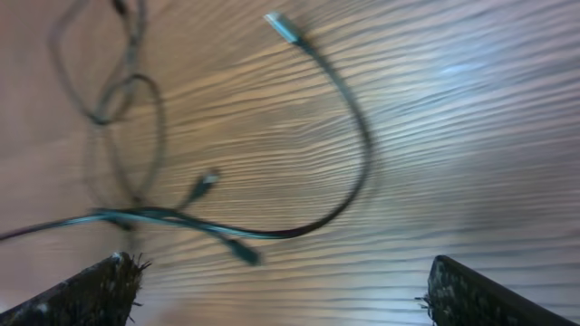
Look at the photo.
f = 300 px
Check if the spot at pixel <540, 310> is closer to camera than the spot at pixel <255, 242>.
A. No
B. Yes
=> B. Yes
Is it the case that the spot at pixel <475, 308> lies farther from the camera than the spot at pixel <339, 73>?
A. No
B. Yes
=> A. No
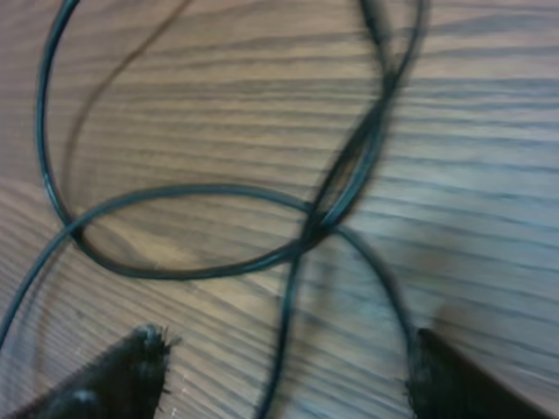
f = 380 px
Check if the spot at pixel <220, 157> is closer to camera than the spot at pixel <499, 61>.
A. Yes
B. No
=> B. No
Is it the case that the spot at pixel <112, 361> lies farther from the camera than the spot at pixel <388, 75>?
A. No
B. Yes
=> A. No
